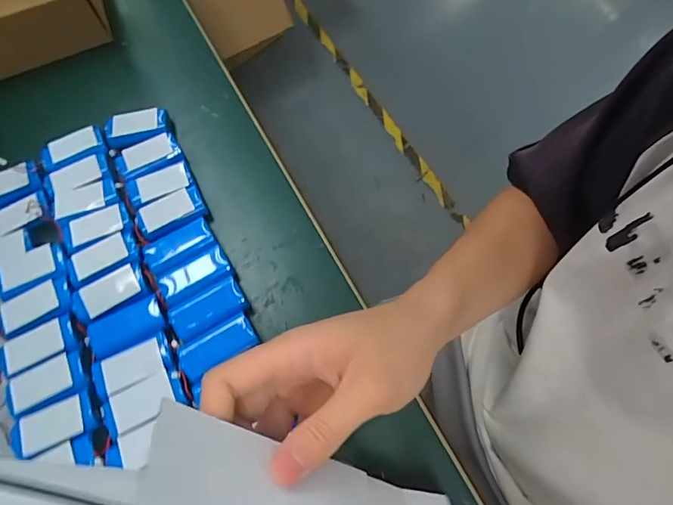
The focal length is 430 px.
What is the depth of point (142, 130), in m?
0.47
